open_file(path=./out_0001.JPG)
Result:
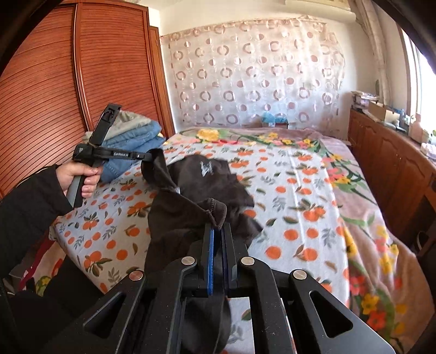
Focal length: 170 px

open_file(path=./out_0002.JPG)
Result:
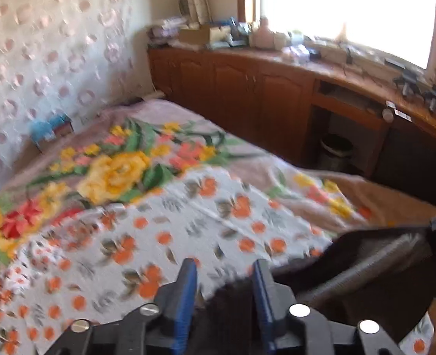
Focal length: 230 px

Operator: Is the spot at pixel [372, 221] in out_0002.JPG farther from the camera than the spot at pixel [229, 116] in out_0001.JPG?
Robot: No
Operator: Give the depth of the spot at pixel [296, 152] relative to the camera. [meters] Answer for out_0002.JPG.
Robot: 1.34 meters
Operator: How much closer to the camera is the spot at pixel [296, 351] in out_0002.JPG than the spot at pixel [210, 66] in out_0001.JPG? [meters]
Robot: 1.65 meters
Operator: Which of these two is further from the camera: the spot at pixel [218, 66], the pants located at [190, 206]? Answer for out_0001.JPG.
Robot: The spot at pixel [218, 66]
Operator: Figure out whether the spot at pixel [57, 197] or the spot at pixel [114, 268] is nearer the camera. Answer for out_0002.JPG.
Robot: The spot at pixel [114, 268]
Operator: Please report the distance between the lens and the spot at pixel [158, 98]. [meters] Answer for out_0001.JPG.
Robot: 1.26 meters
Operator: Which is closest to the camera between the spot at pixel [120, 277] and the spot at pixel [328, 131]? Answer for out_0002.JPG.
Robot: The spot at pixel [120, 277]
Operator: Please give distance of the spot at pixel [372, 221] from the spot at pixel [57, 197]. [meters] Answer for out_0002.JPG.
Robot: 1.10 meters
